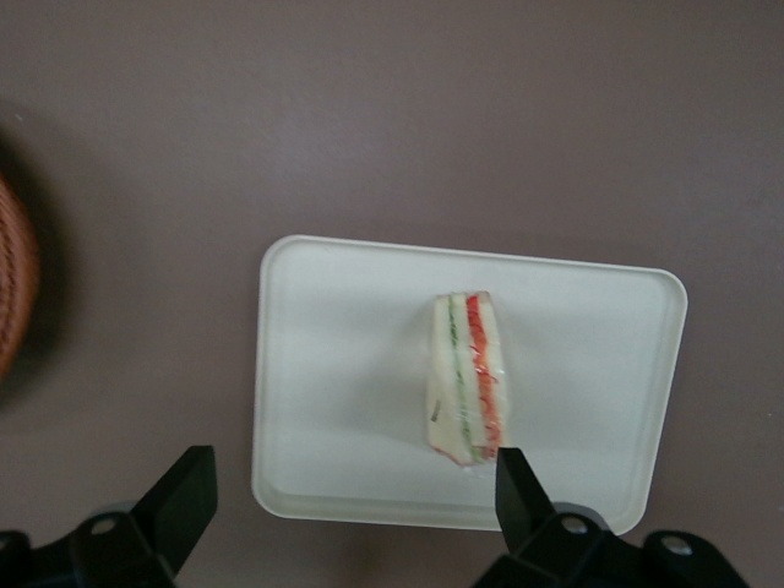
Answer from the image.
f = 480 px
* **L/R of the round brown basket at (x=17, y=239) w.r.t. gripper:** Left.
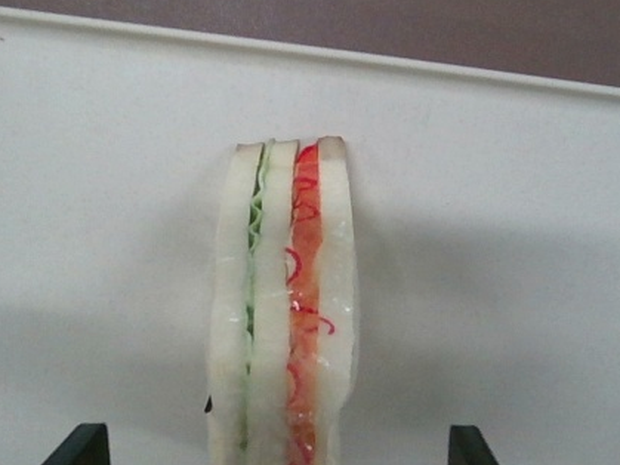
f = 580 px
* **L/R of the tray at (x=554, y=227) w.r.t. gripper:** Right.
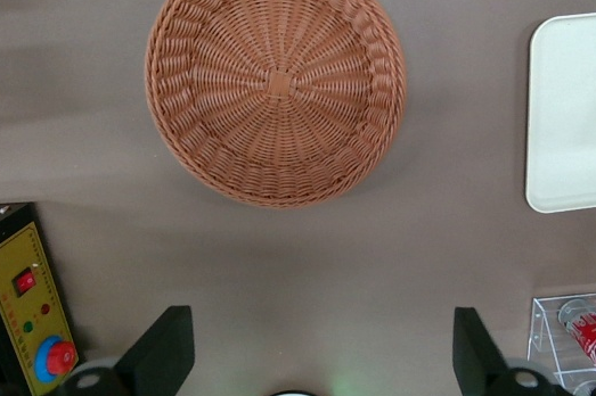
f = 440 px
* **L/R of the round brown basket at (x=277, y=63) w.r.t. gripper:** Left.
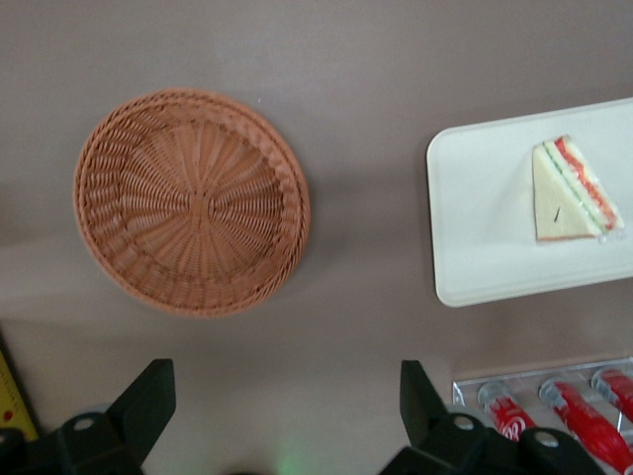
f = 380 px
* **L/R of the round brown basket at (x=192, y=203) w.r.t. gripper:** Left.
